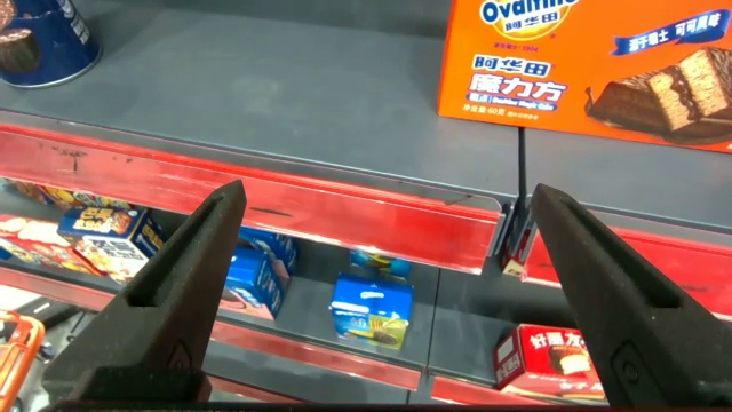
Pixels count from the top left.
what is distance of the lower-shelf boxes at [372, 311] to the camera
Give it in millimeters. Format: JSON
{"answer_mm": 491}
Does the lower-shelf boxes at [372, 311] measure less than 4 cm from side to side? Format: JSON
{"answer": false}
